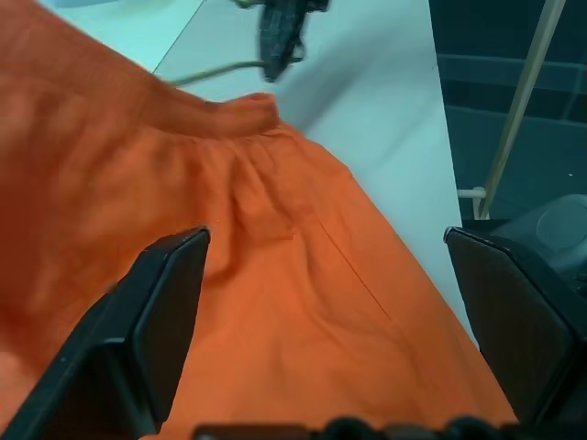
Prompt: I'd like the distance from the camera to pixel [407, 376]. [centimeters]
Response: It's roughly 20 cm from the lens.

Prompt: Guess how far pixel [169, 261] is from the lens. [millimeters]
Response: It's about 76 mm away.

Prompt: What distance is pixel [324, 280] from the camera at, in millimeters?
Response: It's roughly 247 mm from the lens.

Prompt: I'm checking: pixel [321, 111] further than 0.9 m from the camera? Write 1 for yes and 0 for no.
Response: 0

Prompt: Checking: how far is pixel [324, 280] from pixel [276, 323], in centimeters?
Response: Estimated: 4 cm.

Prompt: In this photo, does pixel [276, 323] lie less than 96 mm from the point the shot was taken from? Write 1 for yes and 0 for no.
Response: 0

